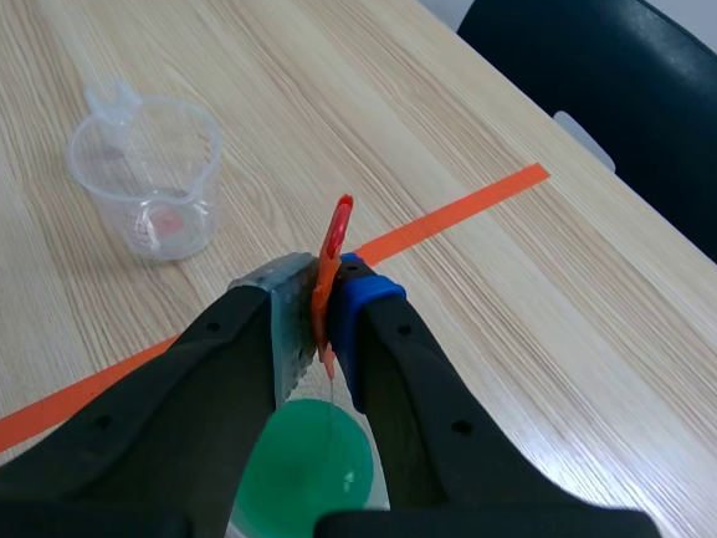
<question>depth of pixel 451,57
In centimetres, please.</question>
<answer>Pixel 451,57 sits about 53.4 cm away.</answer>
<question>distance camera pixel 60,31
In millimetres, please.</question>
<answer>It's 485 mm away.</answer>
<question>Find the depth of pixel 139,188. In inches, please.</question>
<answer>The depth is 15.3 in.</answer>
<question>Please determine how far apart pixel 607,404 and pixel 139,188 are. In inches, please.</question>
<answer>That's roughly 15.3 in.</answer>
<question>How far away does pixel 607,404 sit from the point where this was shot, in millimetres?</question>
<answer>Close to 341 mm.</answer>
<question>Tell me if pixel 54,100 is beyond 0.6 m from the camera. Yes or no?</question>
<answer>No</answer>
